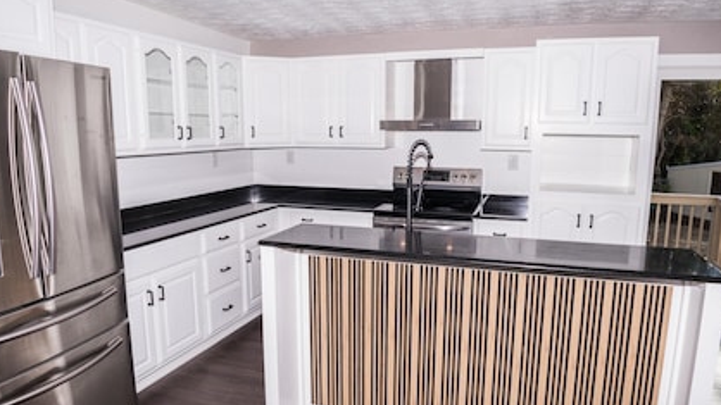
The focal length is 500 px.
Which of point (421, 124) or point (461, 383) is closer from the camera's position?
point (461, 383)

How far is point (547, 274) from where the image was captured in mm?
2174

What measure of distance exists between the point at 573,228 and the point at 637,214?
48cm

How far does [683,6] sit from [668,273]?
91.5 inches

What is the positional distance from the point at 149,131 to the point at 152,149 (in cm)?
12

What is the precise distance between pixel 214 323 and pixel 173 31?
229 cm

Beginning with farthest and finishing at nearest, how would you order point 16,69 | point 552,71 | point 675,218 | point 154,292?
point 675,218, point 552,71, point 154,292, point 16,69

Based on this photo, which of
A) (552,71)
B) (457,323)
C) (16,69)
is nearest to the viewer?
(16,69)

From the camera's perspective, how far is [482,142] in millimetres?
4316

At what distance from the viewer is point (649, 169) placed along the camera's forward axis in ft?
12.6

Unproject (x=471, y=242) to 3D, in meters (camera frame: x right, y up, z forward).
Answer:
(0.55, -0.20, 2.47)

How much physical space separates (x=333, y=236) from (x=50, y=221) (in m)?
1.25

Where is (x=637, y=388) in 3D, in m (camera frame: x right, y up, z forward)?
(1.22, -0.82, 2.19)

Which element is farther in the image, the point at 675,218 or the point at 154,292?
the point at 675,218

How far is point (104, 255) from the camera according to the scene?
2.38 m

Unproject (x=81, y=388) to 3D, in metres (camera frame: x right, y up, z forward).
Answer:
(-1.27, -0.85, 2.26)

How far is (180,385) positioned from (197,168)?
194 centimetres

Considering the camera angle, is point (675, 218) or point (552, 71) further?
point (675, 218)

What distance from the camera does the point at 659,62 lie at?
13.2 feet

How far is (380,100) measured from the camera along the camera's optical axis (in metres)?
4.49

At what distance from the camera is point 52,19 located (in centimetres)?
254

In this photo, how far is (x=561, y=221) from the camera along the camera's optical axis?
4.00 meters

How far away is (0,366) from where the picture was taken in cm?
192
